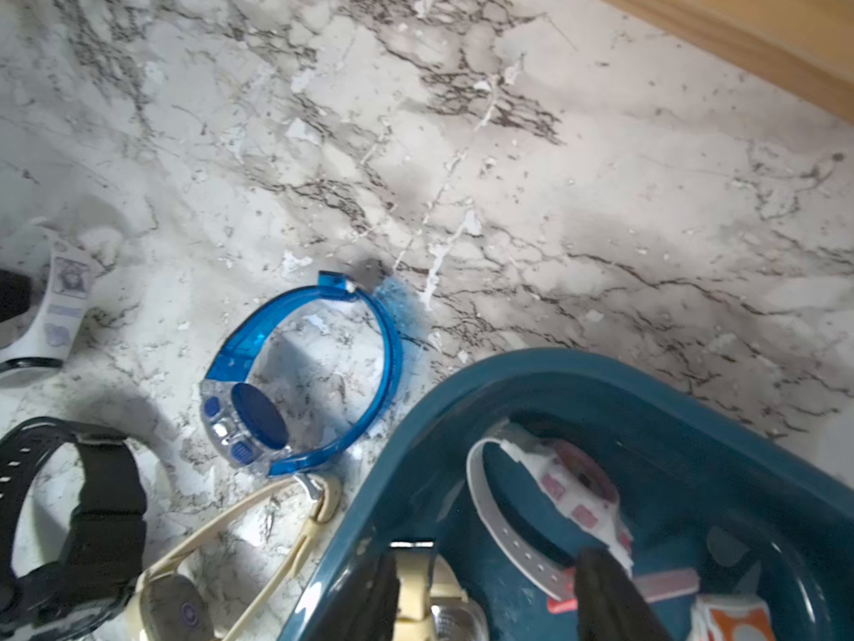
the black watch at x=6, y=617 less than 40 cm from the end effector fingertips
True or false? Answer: true
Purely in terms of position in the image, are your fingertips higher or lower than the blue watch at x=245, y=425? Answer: lower
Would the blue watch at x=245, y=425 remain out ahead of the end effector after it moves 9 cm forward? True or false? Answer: false
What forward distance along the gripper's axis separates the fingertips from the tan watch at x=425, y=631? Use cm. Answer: 1.5
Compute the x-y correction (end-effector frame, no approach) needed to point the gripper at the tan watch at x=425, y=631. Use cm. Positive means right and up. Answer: -1.3, -4.1
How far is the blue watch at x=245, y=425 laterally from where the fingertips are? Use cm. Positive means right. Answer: -8.4
